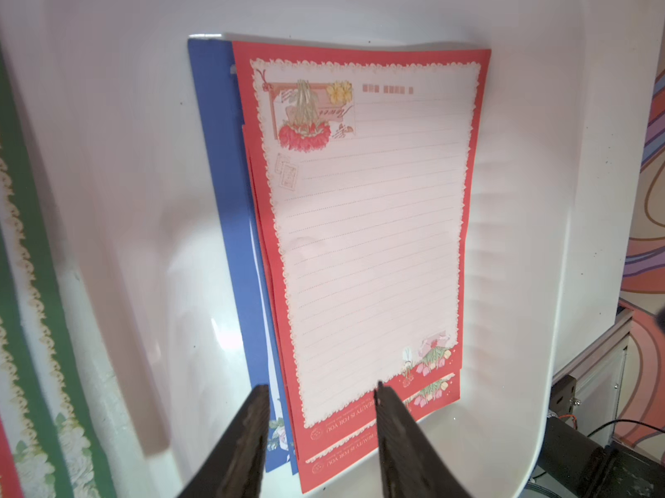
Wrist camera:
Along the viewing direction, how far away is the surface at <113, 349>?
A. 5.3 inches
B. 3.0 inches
A
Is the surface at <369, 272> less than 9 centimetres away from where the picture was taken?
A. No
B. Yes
A
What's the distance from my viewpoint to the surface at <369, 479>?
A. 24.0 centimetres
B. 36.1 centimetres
A
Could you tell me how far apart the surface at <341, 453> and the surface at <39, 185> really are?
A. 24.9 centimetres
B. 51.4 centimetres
A
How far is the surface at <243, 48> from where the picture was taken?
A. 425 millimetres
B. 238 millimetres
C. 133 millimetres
C
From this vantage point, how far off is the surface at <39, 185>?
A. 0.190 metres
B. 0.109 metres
B
